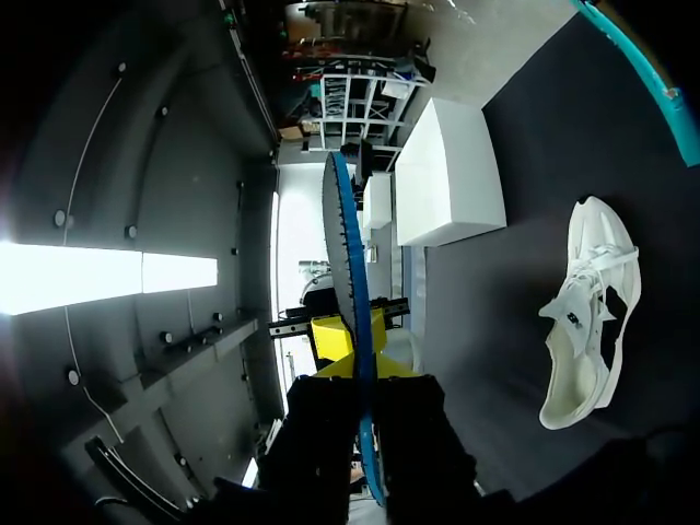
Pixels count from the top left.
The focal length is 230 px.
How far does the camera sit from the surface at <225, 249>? Around 3.77 m.
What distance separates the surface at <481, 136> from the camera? Around 0.41 m.
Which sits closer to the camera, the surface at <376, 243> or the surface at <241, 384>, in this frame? The surface at <376, 243>.
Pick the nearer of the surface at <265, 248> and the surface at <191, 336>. The surface at <191, 336>.
